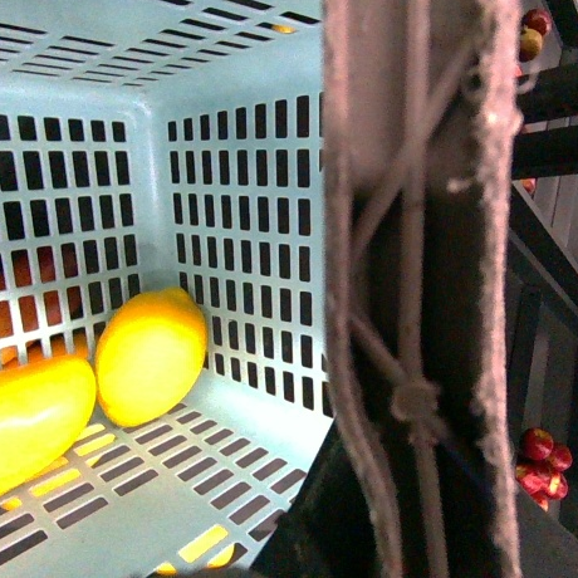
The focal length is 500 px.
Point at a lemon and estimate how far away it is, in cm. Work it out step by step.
Pixel: (150, 351)
Edges: (100, 404), (198, 306)
Size in the image = √((198 − 100)² + (404 − 306)²) = 139 px
True size ≈ 8.1 cm
Distance = focal length × true size ÷ size in the image = 500 × 8.1 ÷ 139 = 29.1 cm
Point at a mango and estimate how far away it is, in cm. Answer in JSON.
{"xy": [0, 426], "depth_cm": 23.6}
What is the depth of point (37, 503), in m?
0.245
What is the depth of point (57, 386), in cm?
26.1
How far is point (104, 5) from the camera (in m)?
0.172
